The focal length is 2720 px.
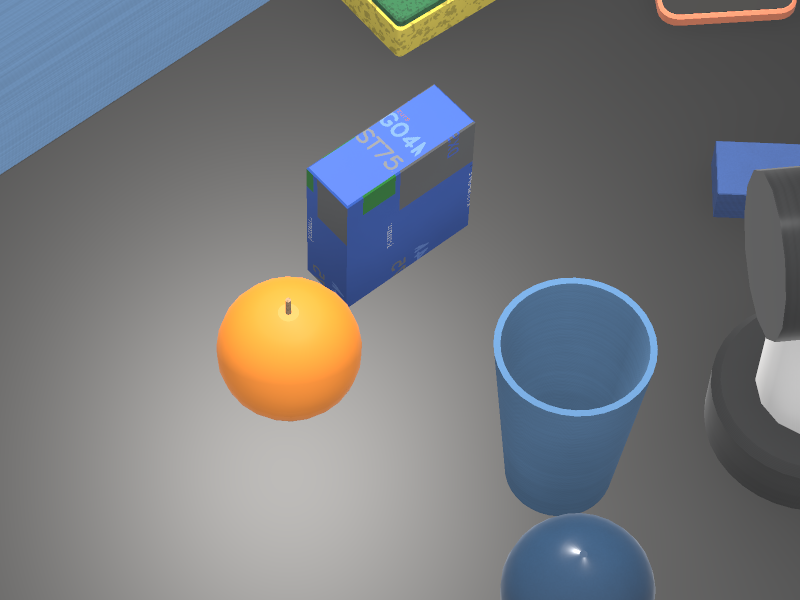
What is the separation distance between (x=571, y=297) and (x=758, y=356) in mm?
109

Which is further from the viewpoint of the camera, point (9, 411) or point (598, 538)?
point (9, 411)

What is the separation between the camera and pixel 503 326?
1.161 metres

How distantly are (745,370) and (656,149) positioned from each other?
157 mm

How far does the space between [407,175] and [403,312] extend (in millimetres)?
81

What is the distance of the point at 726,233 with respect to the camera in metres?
1.318

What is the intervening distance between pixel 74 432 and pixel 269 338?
0.108m

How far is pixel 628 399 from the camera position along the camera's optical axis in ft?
3.746

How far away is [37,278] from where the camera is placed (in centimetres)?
129.5

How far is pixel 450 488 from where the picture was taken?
1.237m

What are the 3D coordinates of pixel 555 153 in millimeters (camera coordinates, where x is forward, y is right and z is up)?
(1342, 77, 72)

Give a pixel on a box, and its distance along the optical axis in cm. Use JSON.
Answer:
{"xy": [389, 195], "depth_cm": 123.9}

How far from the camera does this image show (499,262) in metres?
1.306

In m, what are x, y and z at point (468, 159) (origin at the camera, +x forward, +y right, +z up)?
(1.269, 0.032, 0.065)

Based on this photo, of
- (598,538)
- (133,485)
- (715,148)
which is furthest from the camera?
(715,148)

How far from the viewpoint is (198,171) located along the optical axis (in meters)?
1.332

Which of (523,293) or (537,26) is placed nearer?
(523,293)

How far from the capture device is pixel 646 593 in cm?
115.5
